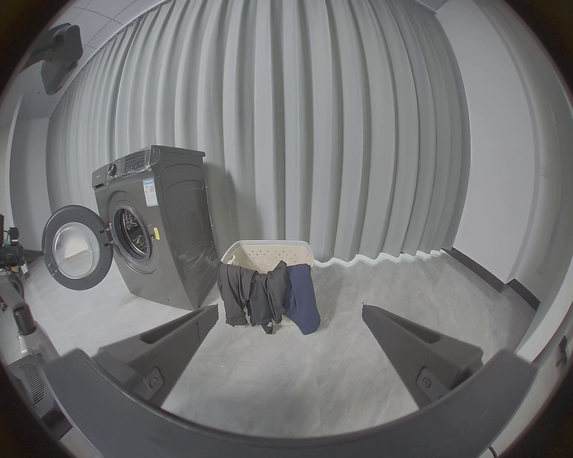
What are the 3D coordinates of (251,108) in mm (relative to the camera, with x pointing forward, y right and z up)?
(868, -235, 803)

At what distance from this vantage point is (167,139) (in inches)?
34.58

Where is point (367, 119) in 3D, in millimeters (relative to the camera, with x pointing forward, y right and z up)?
(835, 537, 733)

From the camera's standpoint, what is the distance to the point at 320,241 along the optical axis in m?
1.131

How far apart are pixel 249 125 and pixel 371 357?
1430 millimetres

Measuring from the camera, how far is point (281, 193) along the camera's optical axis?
41.07 inches

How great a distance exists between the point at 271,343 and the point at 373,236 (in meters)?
1.024

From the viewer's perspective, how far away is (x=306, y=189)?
1.019 m

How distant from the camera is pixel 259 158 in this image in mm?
980

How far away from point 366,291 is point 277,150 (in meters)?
1.053

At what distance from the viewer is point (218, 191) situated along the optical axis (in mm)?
1026

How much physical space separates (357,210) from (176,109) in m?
1.507

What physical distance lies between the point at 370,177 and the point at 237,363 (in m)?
1.334

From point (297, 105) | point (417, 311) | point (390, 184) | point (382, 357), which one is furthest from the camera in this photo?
point (390, 184)

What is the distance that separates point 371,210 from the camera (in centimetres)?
108.2

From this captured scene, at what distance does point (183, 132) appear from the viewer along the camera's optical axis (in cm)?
84.3

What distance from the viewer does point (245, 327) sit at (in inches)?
26.18

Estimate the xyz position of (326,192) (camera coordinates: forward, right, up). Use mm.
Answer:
(1002, 260, 244)

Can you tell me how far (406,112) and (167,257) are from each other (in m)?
1.725

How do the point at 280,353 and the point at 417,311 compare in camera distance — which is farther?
the point at 417,311

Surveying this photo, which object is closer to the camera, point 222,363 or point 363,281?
point 222,363

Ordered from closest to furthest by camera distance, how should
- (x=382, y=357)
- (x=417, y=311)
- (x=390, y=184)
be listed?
(x=382, y=357), (x=417, y=311), (x=390, y=184)

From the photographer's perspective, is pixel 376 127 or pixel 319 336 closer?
pixel 319 336
